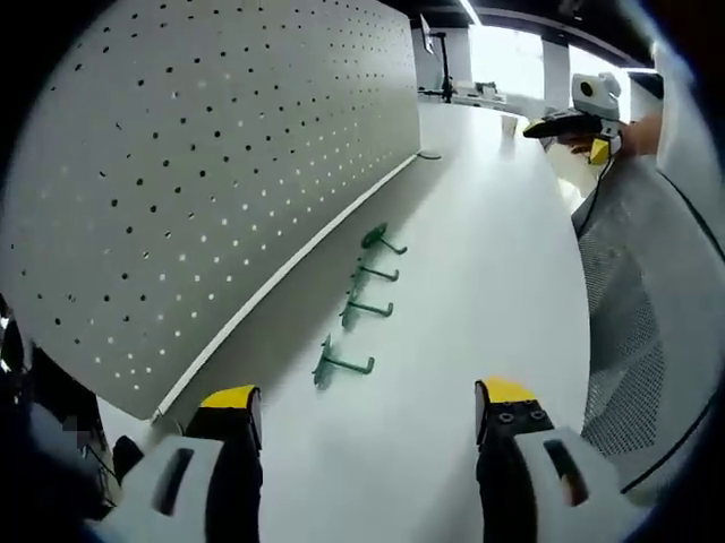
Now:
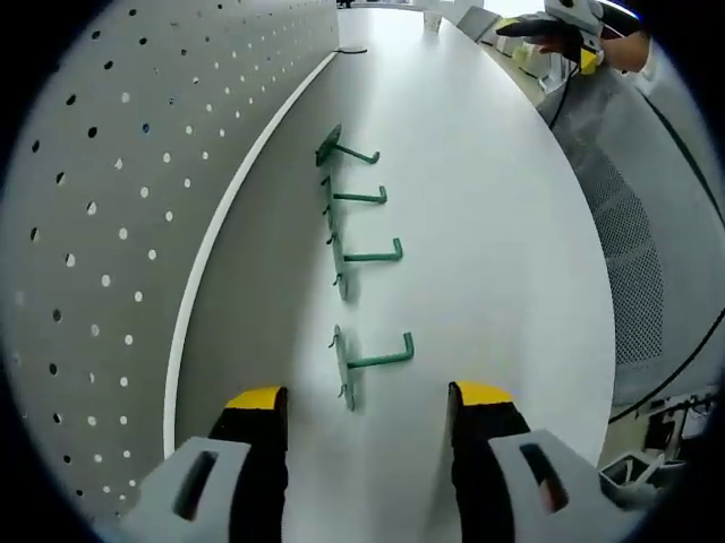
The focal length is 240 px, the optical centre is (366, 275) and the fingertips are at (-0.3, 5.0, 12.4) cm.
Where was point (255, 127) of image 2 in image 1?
[322, 219]
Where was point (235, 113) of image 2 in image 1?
[306, 208]
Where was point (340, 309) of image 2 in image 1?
[338, 330]
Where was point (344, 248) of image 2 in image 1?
[356, 300]
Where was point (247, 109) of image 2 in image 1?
[318, 205]
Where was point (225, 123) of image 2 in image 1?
[297, 213]
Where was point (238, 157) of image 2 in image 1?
[301, 241]
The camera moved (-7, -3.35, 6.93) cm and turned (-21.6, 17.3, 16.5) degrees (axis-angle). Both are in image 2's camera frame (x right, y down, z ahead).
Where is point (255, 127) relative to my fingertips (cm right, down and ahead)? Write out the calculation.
In image 1: (322, 219)
Lens distortion: too large to triangulate
Depth by eye ~ 17.4 cm
Right of the camera ~ -10.3 cm
Down from the camera ~ -13.8 cm
Offset = (right, down, depth) - fingertips = (-10.3, -13.8, 17.4) - (-0.3, 5.0, 12.4) = (-10.0, -18.8, 5.0) cm
Between the fingers? no
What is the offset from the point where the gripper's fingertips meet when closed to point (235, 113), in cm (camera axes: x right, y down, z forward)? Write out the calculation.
In image 1: (306, 208)
Lens distortion: too large to triangulate
Depth by eye ~ 13.9 cm
Right of the camera ~ -10.6 cm
Down from the camera ~ -13.1 cm
Offset = (right, down, depth) - fingertips = (-10.6, -13.1, 13.9) - (-0.3, 5.0, 12.4) = (-10.3, -18.1, 1.5) cm
Between the fingers? no
